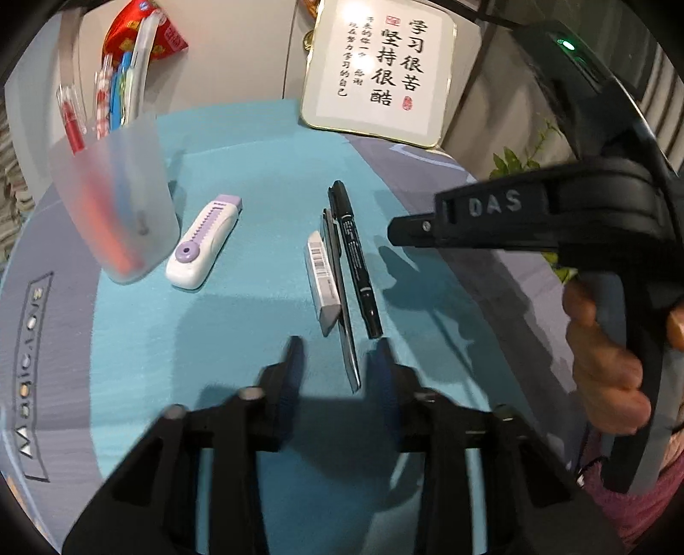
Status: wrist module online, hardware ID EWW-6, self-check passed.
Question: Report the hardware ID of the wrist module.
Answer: EWW-6

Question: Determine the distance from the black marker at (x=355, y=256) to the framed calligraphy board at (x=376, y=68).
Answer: 10.8 inches

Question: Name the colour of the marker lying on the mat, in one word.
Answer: Black

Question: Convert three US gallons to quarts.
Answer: Three US gallons is 12 quarts.

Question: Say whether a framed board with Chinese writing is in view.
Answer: Yes, it is.

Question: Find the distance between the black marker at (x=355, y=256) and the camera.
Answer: 6.5 inches

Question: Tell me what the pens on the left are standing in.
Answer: A translucent cup

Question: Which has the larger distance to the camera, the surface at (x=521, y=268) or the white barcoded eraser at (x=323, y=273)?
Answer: the surface at (x=521, y=268)

